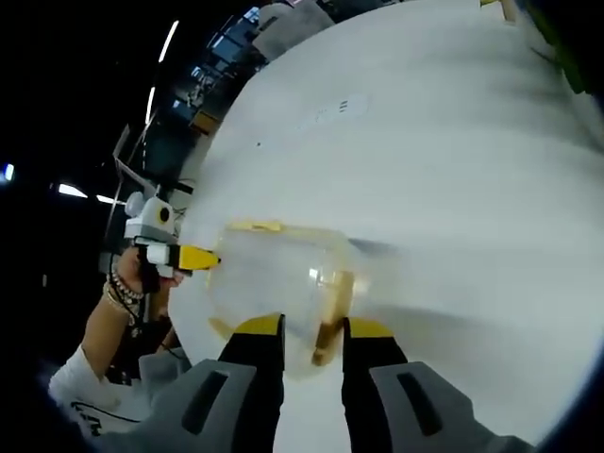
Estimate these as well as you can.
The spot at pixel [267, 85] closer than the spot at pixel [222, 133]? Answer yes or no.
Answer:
yes
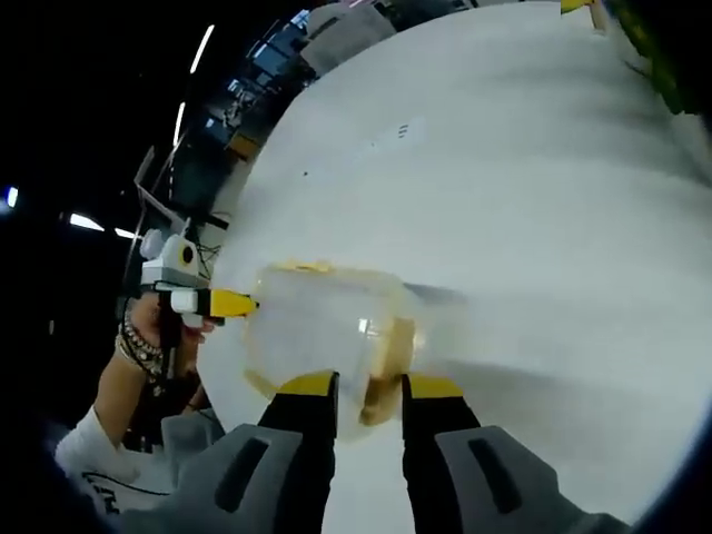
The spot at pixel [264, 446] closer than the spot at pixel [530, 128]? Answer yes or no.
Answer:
yes
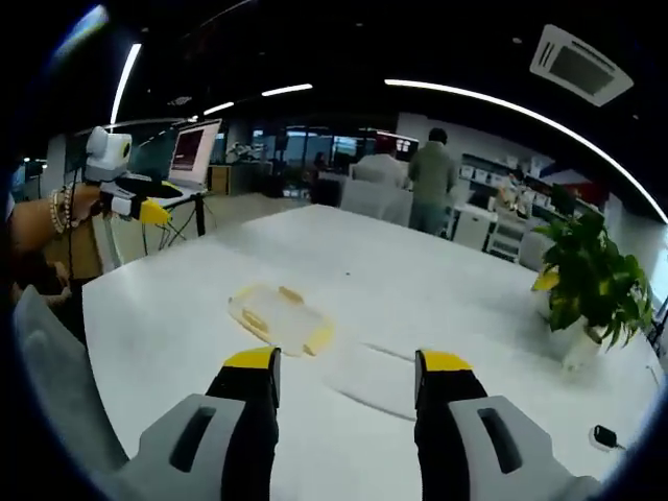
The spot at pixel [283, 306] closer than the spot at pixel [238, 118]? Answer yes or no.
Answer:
yes
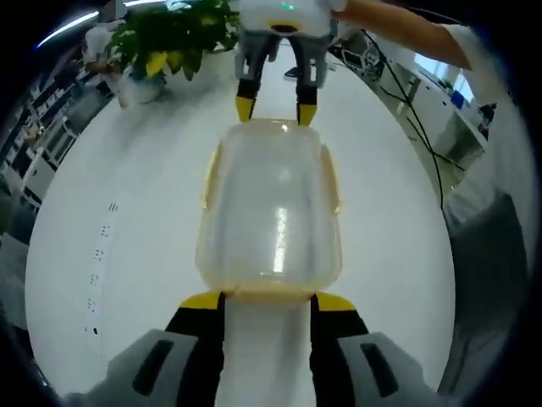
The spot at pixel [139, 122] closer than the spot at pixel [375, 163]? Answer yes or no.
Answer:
no
